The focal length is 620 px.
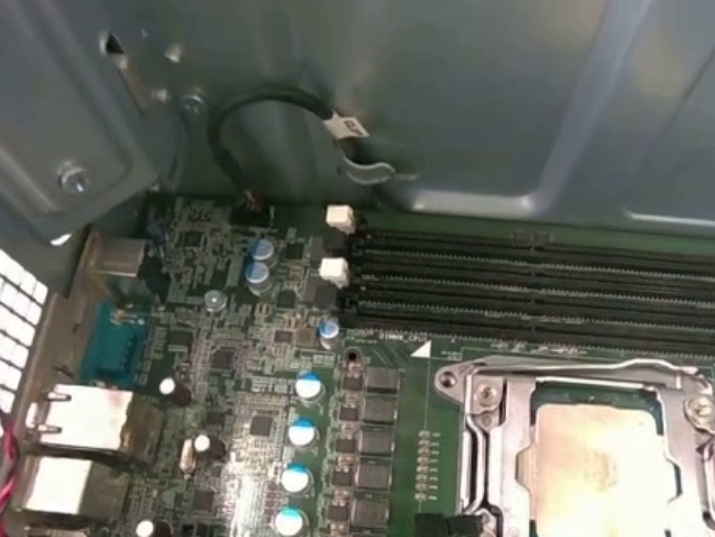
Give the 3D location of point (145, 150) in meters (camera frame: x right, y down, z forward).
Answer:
(-0.057, -0.032, 0.175)

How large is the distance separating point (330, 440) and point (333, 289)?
0.048 meters

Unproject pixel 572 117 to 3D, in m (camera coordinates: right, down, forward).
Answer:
(0.063, -0.044, 0.179)

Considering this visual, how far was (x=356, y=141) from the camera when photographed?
202 millimetres

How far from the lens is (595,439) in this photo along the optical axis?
0.183 meters

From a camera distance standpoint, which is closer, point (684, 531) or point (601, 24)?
point (601, 24)

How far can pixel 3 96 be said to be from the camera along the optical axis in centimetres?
13.4

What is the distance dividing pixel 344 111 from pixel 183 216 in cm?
7.8

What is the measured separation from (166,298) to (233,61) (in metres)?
0.086

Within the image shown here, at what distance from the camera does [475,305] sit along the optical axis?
211mm

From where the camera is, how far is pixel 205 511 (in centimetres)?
18.7

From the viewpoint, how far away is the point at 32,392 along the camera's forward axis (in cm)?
17.2

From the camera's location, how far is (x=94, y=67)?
0.485ft

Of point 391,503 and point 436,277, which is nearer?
point 391,503

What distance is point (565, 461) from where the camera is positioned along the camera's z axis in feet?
0.593

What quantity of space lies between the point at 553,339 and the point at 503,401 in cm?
3.0

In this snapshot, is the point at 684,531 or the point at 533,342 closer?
the point at 684,531
